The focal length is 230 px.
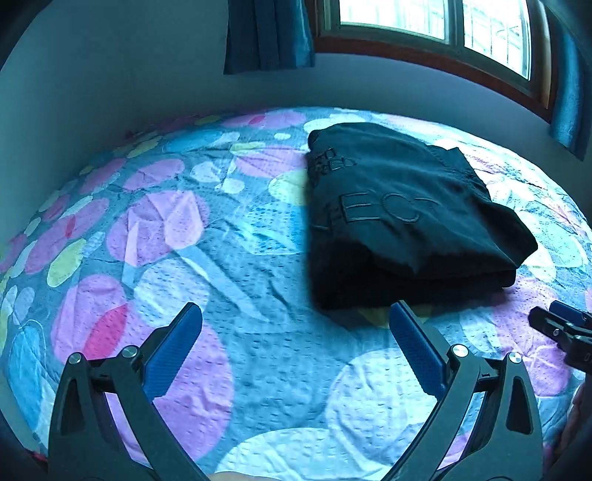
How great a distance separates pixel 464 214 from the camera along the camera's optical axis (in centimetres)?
19.1

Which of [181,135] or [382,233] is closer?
[382,233]

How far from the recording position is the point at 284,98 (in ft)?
2.39

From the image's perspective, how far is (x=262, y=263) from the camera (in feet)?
0.69

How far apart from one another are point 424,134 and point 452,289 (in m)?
0.45

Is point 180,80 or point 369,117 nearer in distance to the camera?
point 369,117

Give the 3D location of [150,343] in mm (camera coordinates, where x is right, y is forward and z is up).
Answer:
(-55, 68, -40)

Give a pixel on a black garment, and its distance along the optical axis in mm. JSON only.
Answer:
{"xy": [403, 218], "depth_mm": 163}

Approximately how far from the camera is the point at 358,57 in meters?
0.58

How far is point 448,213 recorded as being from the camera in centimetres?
18.3

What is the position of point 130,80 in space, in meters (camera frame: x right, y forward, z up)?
(-0.776, 0.664, 0.755)

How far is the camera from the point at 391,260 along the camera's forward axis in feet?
0.49

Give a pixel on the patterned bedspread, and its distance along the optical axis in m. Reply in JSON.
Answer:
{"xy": [207, 258], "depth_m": 0.215}

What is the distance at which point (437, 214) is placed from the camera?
0.17m

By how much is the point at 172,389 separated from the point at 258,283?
0.380ft

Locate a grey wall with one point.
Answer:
[111,92]

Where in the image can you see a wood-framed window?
[444,33]

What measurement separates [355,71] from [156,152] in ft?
2.25

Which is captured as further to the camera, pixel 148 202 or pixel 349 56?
pixel 349 56

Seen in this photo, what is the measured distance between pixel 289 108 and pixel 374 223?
602 mm

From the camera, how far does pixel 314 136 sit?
1.178 feet
